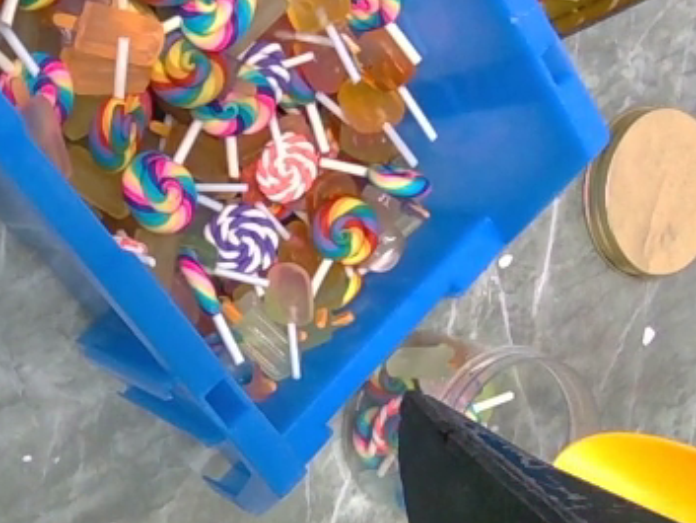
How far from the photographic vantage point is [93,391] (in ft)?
1.00

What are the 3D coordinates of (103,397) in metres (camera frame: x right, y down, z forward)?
(-0.092, 0.051, 0.307)

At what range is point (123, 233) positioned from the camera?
0.904 ft

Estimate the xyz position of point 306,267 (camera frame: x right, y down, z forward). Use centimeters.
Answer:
(-1.6, 0.2, 31.9)

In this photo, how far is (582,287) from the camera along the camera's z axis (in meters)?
0.44

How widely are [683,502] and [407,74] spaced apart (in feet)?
0.61

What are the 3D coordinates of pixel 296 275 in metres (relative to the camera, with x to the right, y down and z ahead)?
(-0.020, 0.005, 0.313)

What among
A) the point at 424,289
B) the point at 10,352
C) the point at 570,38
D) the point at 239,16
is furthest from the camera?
the point at 570,38

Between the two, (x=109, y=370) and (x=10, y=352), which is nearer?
(x=109, y=370)

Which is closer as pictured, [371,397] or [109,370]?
[109,370]

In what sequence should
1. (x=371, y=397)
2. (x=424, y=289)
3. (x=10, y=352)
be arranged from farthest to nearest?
(x=371, y=397), (x=424, y=289), (x=10, y=352)

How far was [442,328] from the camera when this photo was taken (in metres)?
0.40

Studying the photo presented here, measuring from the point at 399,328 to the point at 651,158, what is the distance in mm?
199

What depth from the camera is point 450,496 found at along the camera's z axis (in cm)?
12.4

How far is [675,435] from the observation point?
49.1 centimetres

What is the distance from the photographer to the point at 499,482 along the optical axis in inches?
4.15

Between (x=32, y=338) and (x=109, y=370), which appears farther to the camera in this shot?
(x=32, y=338)

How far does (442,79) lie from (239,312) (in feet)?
0.34

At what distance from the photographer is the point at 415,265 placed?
32.8 centimetres

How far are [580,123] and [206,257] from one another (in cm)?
12.5

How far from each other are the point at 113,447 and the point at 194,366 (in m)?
0.12

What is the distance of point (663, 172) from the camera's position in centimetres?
45.6

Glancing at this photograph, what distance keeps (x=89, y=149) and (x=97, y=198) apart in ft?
0.05
